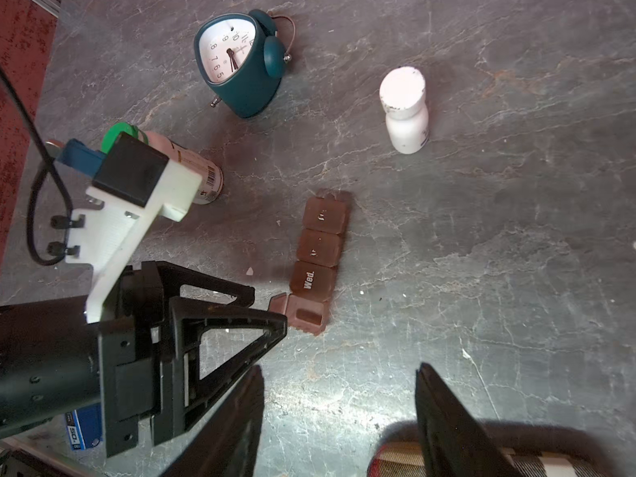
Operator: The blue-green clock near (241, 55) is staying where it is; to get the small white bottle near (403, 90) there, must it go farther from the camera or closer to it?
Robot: farther
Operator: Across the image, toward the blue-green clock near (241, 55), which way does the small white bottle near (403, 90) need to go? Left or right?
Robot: left
